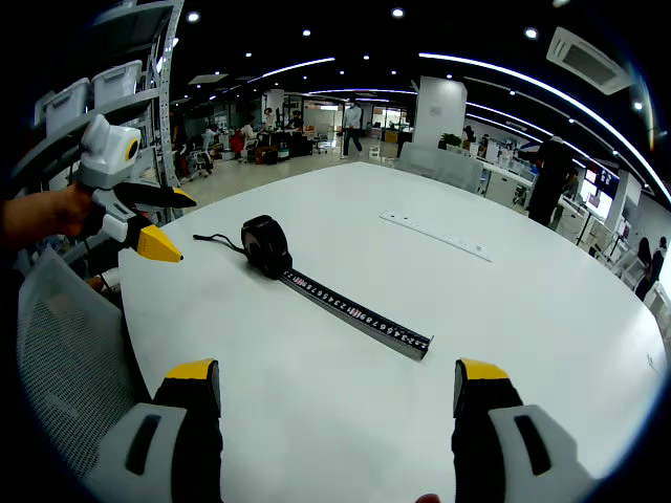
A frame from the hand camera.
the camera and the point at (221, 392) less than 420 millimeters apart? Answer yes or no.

Yes

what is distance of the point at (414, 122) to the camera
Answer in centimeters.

435.1 centimeters

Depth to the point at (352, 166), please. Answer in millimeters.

1050 millimeters

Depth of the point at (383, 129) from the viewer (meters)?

4.791 meters

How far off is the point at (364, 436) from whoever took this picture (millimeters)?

158 millimeters

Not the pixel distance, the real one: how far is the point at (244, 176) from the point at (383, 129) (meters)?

3.591 meters

